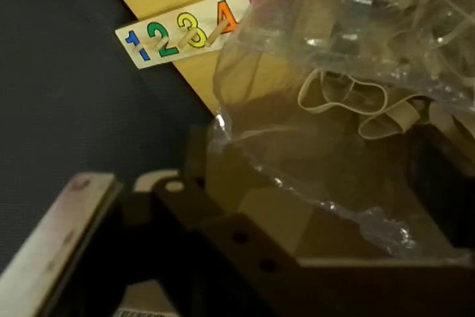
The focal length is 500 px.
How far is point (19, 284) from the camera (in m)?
0.09
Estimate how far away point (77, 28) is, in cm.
52.7
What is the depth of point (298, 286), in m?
0.08
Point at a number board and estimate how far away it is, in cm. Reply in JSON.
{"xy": [182, 28], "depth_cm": 50.9}
